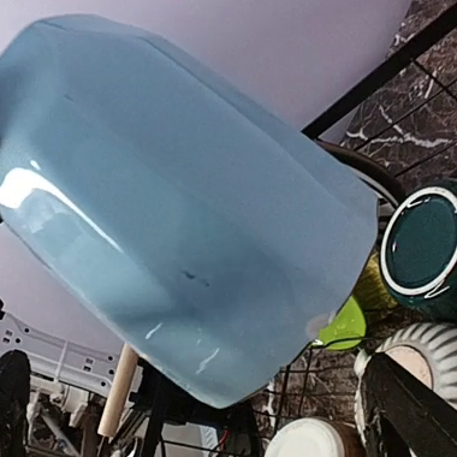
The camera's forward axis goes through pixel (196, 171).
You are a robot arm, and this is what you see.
I'm trying to figure out where the light blue cup is compared to the tips of the gripper fingers. Can you give me x, y, z in centimetres? The axes follow the camera: x right, y up, z backward.

(0.2, 4.0, 0.9)

